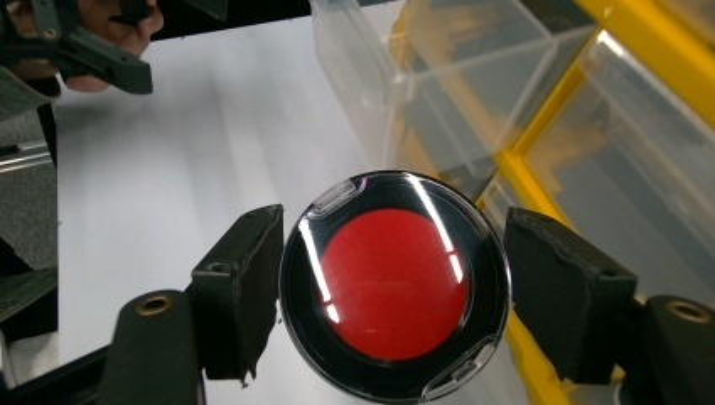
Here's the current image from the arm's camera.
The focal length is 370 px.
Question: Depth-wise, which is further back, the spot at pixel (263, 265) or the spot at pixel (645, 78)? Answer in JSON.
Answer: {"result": "spot at pixel (645, 78)"}

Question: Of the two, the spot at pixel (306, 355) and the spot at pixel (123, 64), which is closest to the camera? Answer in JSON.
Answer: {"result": "spot at pixel (306, 355)"}

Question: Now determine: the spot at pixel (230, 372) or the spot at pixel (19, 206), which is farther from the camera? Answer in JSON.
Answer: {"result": "spot at pixel (19, 206)"}

